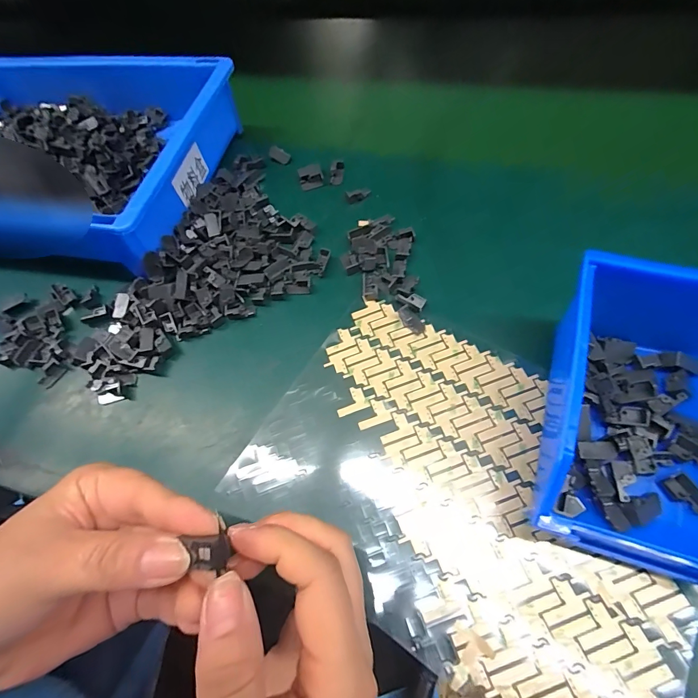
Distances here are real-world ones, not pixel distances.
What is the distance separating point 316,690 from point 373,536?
10.3 centimetres

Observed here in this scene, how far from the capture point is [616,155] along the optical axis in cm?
33.2

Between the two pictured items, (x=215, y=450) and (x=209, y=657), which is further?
(x=215, y=450)

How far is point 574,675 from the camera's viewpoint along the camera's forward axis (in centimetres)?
18.3

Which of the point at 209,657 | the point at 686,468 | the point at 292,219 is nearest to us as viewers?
the point at 209,657

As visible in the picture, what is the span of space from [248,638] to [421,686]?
0.267m

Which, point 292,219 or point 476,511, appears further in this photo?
point 292,219

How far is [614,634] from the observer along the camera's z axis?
19.0 centimetres

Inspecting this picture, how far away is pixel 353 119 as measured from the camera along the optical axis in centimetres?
41.2

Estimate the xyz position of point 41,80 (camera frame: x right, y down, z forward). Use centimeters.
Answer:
(-31.1, -27.2, 39.3)

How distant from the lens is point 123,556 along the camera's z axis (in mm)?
141

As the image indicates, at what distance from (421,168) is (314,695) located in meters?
0.362

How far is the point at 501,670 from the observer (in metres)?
0.188

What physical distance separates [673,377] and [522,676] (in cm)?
18.4

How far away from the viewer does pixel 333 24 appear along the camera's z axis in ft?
1.765

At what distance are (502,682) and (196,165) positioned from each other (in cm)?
41.8

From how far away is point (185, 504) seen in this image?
0.157 m

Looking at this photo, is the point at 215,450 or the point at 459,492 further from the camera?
the point at 215,450

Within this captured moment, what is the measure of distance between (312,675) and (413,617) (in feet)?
0.311

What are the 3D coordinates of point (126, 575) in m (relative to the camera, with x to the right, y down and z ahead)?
(-0.080, 0.081, 0.139)

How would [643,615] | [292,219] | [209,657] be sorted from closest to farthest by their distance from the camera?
[209,657] < [643,615] < [292,219]

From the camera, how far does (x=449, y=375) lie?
10.40 inches

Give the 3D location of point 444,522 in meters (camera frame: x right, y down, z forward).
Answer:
(0.056, 0.101, 0.226)
